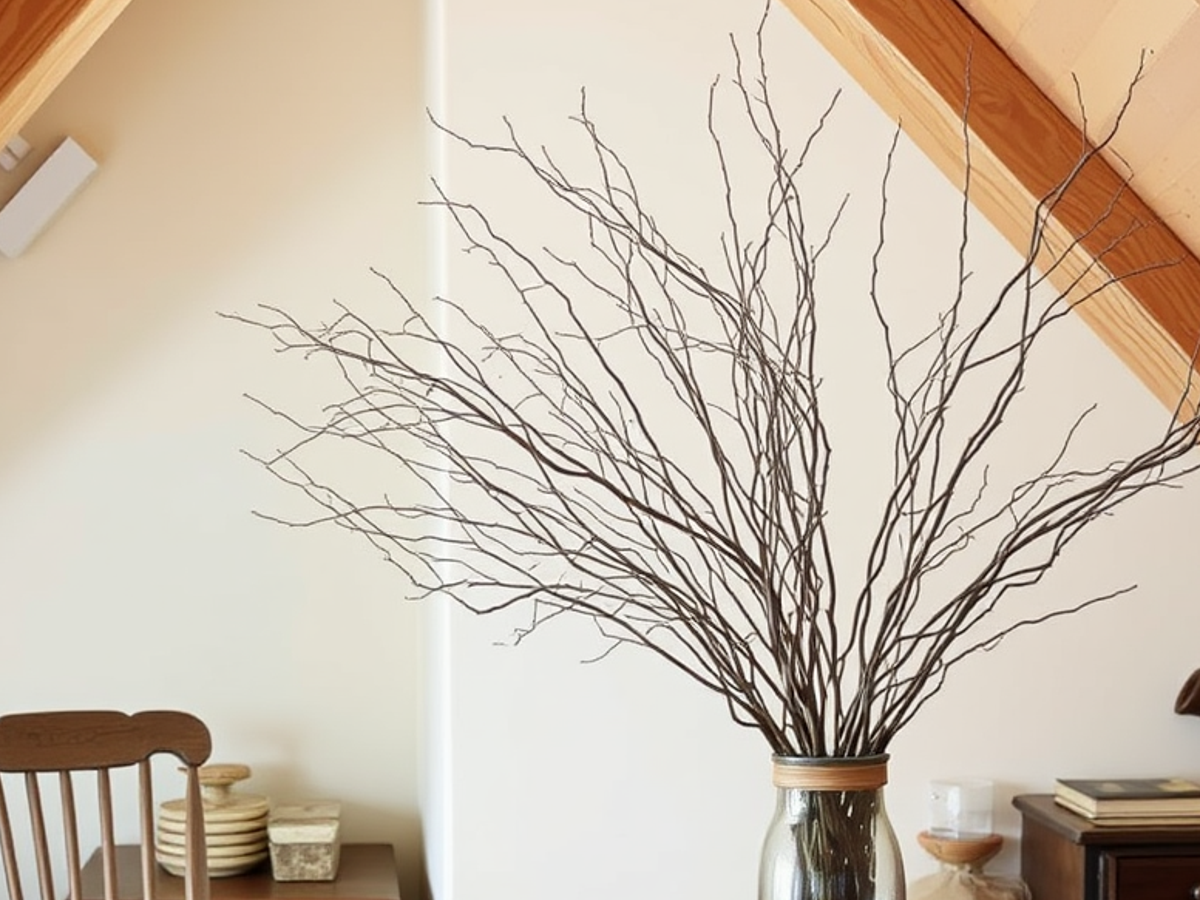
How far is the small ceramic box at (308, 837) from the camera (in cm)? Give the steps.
Opposite edges: (303, 804), (303, 882)
Actual size ≈ 15.0 cm
Size in the image = 882 − 804 = 78 px
Focal length ≈ 2010 px
Distance = focal length × actual size / size in the image = 2010 × 15.0 / 78 = 386.5 cm
